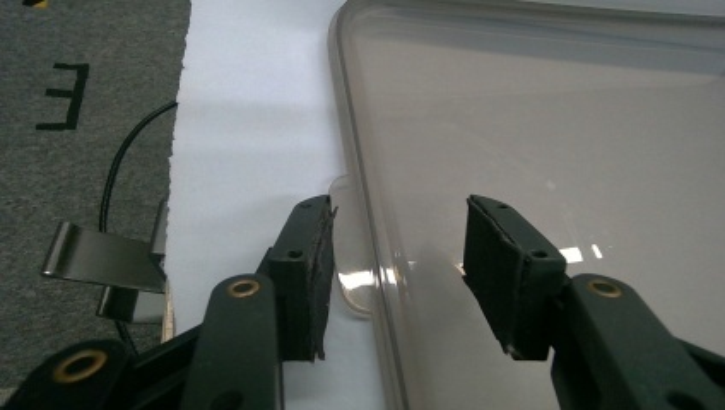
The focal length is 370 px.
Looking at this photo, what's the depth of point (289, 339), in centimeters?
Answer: 7.1
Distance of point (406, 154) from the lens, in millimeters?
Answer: 135
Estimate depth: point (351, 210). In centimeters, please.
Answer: 11.4
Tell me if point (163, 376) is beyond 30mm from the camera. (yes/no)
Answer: Yes
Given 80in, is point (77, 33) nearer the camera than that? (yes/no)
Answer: Yes
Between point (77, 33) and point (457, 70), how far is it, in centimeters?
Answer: 111.9
